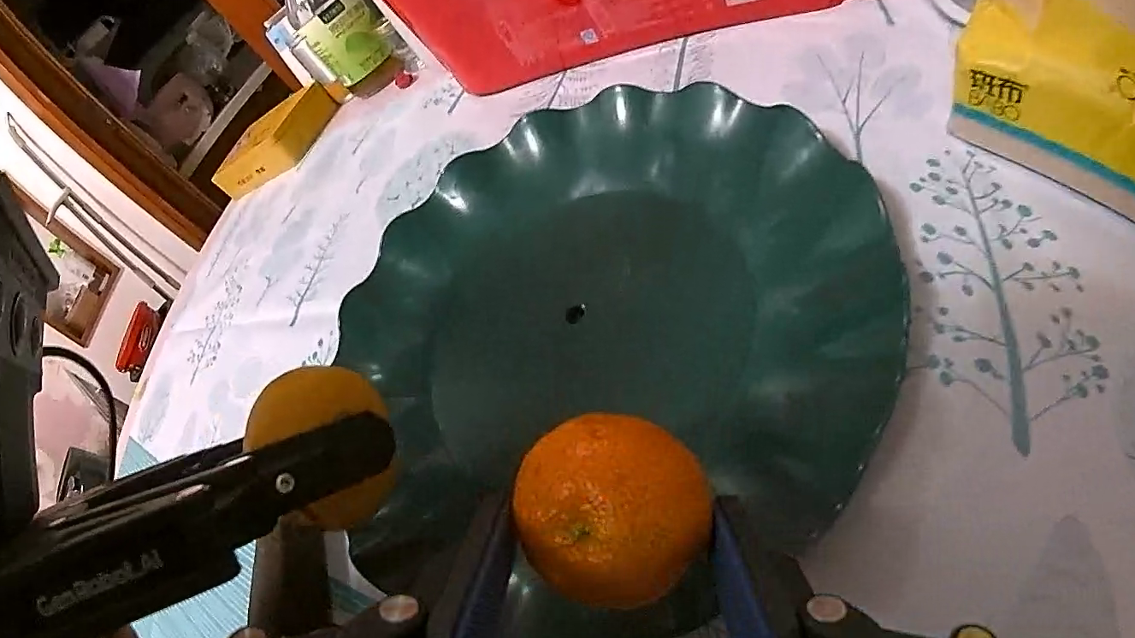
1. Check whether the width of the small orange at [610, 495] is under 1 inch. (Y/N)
N
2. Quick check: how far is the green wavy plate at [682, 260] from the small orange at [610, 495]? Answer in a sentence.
The real-world distance between the green wavy plate at [682, 260] and the small orange at [610, 495] is approximately 4.7 inches.
